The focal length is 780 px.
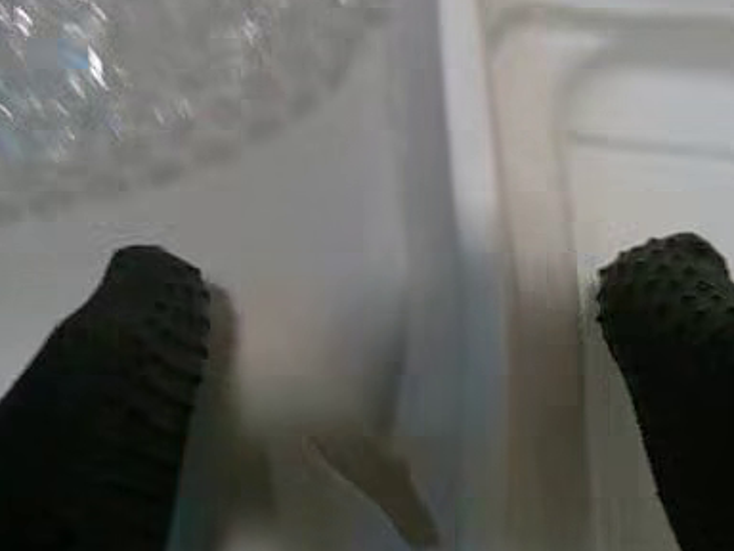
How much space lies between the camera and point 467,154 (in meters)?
0.08

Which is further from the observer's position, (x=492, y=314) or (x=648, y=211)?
(x=648, y=211)

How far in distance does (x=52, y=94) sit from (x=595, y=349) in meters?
0.08

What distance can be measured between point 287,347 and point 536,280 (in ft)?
0.11

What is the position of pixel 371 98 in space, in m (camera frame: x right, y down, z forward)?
(0.001, -0.024, 0.105)

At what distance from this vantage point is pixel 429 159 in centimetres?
9.0

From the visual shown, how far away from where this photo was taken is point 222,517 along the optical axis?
0.09m

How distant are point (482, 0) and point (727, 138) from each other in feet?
0.16

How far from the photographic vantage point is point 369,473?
93 millimetres

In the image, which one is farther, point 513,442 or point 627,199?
point 627,199

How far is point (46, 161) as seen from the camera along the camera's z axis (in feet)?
0.32

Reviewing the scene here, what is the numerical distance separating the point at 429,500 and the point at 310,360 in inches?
0.89

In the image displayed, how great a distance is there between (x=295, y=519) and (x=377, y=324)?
0.082 ft

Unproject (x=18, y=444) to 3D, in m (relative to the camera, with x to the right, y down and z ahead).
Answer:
(-0.029, 0.014, 0.065)

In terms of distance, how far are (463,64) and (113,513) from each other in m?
0.06

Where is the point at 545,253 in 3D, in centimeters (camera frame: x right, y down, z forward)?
(2.4, -0.3, 10.5)

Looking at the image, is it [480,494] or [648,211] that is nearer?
[480,494]

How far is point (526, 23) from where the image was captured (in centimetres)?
10.8

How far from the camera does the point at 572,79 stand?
0.370ft

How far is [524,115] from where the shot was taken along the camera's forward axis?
0.11 metres

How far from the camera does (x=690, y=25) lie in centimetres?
11.1
